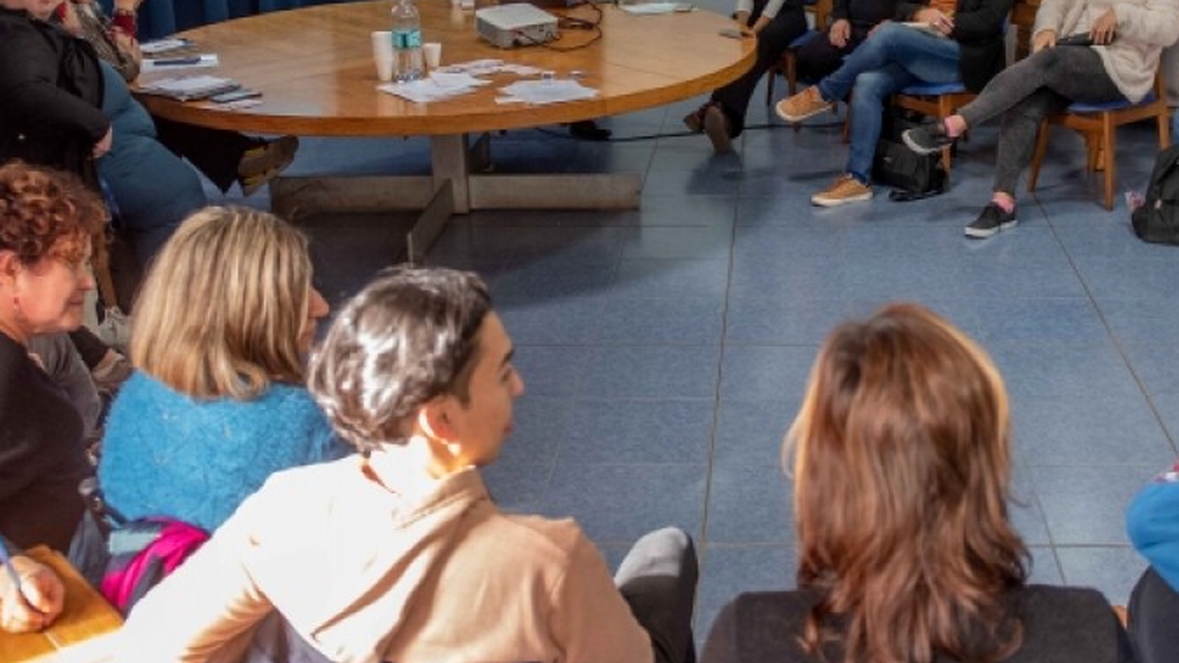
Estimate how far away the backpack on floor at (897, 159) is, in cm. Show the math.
Edges: (902, 108), (902, 202)
True size ≈ 34.6 cm
Size in the image = 202 - 108 = 94 px
Focal length ≈ 1580 px
Distance = focal length · true size / size in the image = 1580 · 34.6 / 94 = 581.6 cm
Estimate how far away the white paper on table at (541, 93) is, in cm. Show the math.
Edges: (496, 98), (597, 90)
True size ≈ 30.7 cm
Size in the image = √((597 - 496)² + (98 - 90)²) = 101 px
Distance = focal length · true size / size in the image = 1580 · 30.7 / 101 = 480.3 cm
